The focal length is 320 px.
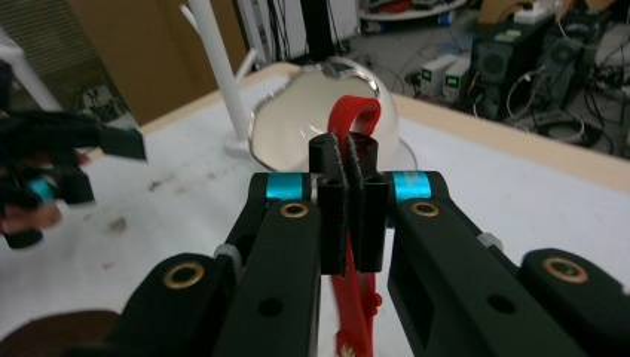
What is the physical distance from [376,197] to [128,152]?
246 millimetres

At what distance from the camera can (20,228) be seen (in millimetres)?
253

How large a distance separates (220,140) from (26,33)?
2.251 meters

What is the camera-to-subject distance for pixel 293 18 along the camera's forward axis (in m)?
2.030

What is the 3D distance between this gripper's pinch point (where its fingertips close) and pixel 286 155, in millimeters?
199

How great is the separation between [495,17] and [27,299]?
266.3cm

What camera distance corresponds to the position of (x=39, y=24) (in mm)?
1893

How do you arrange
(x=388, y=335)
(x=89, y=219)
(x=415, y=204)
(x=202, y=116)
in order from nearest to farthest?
(x=415, y=204), (x=388, y=335), (x=89, y=219), (x=202, y=116)

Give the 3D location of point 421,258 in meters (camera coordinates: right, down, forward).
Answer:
(0.021, 0.016, 0.063)

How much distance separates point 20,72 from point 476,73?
2033 millimetres

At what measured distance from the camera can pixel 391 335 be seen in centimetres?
21.4

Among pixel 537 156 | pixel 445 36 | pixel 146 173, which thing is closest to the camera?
pixel 537 156

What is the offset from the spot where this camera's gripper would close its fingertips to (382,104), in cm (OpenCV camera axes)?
(4.3, -6.2, 13.4)

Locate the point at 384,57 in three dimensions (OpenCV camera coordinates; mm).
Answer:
(484, -842, 2248)

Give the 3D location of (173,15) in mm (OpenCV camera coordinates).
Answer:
(-691, -792, 1565)

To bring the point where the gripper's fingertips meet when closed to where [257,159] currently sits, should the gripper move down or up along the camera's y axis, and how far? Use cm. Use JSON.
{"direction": "up", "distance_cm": 2.2}

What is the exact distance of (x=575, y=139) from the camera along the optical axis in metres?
1.245

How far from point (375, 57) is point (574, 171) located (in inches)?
84.58

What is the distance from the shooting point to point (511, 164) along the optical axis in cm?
31.7

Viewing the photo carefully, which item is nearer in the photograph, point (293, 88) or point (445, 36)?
point (293, 88)

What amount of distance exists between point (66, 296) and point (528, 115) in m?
1.656

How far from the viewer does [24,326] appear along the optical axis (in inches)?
9.94

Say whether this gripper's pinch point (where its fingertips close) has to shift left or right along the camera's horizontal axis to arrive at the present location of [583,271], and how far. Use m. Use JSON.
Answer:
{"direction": "right", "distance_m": 0.039}

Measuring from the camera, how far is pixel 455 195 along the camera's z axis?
0.298m

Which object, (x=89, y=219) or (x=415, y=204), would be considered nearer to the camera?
(x=415, y=204)

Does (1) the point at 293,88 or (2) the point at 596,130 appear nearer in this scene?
(1) the point at 293,88

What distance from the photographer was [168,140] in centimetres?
47.4
